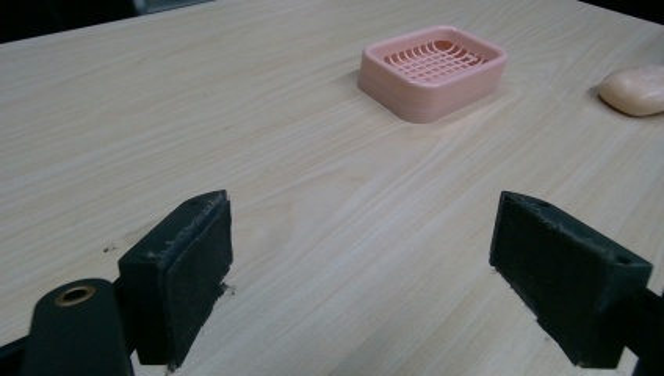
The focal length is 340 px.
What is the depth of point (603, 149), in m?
0.274
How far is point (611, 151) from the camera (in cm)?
27.3
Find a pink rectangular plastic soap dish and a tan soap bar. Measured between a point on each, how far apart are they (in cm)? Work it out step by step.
Pink rectangular plastic soap dish: at (429, 69), depth: about 30.7 cm
Tan soap bar: at (633, 86), depth: about 29.9 cm
Offset in the image plane: about 17.9 cm
Depth offset = 30.7 - 29.9 = 0.8 cm
Total distance = sqrt(offset in the image plane^2 + depth offset^2) = sqrt(17.9^2 + 0.8^2) = 17.9 cm
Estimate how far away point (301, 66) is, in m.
0.338
